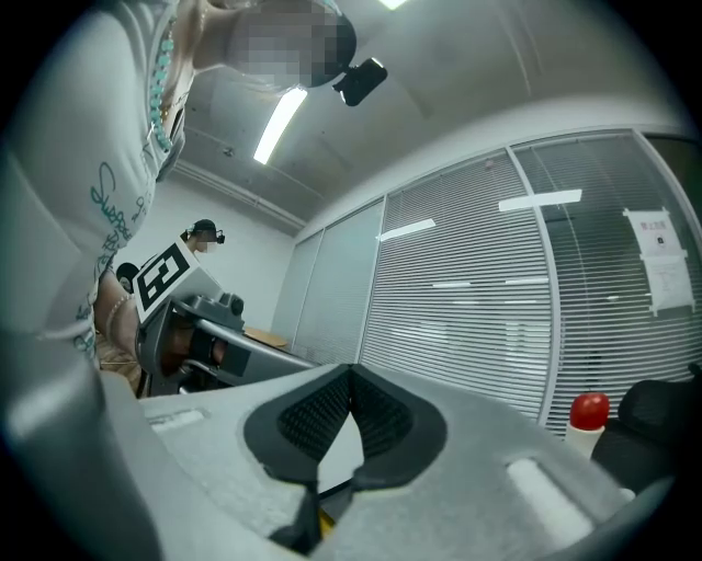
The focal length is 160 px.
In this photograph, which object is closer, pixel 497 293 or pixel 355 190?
pixel 497 293

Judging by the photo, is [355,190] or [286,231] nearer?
[355,190]

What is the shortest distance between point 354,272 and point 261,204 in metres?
2.473

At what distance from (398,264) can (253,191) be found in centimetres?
306.8

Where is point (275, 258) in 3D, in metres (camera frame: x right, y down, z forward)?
(-1.554, -0.482, 3.137)

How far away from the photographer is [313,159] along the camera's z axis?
2.499 m

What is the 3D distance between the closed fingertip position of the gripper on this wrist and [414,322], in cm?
97.2

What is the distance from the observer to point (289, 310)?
2464 millimetres

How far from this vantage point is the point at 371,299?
4.253 ft

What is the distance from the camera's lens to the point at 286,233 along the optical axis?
11.087 feet

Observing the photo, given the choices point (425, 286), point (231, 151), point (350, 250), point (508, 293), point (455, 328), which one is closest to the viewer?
point (508, 293)

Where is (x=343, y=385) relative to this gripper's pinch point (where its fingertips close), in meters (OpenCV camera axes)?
(0.001, 0.013, -0.010)

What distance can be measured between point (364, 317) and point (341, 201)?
71.86 inches

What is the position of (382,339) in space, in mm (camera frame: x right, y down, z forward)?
(201, 398, 1110)

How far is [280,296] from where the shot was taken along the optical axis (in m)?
2.975

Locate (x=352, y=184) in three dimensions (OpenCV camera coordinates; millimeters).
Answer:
(-9, -1435, 2236)

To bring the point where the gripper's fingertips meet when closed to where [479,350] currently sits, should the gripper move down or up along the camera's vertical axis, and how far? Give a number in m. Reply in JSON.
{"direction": "down", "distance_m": 0.276}

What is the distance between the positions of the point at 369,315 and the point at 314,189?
9.795 feet

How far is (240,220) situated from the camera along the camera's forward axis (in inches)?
108.09

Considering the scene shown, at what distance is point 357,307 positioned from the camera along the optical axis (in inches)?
55.15

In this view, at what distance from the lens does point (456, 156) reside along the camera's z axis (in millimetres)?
1056

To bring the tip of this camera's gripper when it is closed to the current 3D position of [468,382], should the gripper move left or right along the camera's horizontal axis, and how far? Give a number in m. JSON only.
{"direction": "right", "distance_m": 0.565}

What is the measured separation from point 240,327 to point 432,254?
110.3cm

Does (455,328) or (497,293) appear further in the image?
(455,328)

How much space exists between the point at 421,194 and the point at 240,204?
3.305 meters

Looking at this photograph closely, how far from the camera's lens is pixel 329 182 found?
9.650 feet

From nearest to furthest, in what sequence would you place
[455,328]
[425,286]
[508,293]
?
[508,293], [455,328], [425,286]
